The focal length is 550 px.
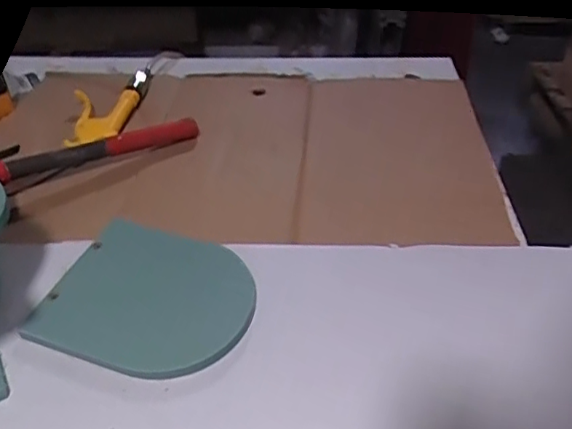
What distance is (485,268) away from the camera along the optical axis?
512 mm

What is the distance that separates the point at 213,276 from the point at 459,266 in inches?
9.03

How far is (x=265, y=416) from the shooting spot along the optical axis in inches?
16.03

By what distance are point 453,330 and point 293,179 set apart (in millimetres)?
274

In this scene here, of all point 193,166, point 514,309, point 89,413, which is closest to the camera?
point 89,413

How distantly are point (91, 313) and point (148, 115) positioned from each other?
1.182 ft

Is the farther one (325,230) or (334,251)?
(325,230)

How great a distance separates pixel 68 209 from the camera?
2.018 ft

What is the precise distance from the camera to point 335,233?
2.264ft

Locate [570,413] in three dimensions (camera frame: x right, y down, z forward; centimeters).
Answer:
(21.2, 14.9, 41.4)

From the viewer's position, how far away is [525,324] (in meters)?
0.48

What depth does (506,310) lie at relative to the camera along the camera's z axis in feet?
1.61

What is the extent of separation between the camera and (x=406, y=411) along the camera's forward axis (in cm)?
41.2

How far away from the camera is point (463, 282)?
511mm

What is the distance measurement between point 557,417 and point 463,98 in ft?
1.60

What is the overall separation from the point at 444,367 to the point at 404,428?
0.245ft

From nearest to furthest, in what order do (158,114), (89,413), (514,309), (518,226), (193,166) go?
1. (89,413)
2. (514,309)
3. (518,226)
4. (193,166)
5. (158,114)

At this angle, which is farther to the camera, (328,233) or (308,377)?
(328,233)

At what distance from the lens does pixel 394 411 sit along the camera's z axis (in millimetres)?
411

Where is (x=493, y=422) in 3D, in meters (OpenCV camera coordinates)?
(0.152, 0.153, 0.408)

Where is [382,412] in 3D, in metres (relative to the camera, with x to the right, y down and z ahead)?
(0.071, 0.146, 0.410)

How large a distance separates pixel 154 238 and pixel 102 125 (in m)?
0.26

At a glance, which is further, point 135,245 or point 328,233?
point 328,233
